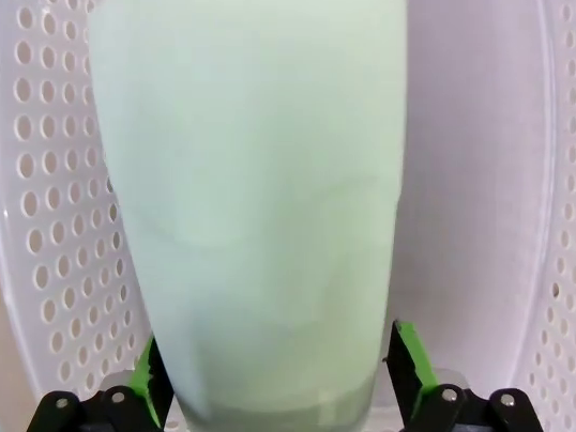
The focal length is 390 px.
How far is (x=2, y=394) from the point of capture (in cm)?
19.5

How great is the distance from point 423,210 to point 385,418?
107 mm

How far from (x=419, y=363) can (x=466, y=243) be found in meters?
0.07

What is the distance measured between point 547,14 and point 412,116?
0.09 metres

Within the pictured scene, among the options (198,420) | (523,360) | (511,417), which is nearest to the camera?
(511,417)

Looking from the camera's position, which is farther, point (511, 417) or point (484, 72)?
point (484, 72)

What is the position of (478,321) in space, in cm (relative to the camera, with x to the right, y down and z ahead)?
(8.9, 4.9, 16.3)

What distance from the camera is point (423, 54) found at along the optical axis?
147mm

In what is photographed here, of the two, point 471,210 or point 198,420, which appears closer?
point 198,420

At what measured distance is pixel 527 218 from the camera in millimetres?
154

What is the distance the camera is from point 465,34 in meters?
0.14

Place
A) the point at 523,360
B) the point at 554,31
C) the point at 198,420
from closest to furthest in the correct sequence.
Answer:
the point at 198,420 → the point at 554,31 → the point at 523,360

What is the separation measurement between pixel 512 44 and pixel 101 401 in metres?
0.20

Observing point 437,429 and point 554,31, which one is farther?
point 554,31

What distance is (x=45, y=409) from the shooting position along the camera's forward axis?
75 millimetres

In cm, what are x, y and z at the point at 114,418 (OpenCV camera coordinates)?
(-4.2, 4.9, 7.8)

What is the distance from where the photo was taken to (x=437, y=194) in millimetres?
156

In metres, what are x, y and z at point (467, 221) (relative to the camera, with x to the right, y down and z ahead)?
(0.078, 0.003, 0.157)

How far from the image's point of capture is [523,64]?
0.470 ft

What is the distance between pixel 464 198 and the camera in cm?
15.5

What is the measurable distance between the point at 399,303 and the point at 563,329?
0.10 m

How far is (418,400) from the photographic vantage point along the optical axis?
9.1 centimetres

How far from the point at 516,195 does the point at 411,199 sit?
0.05m
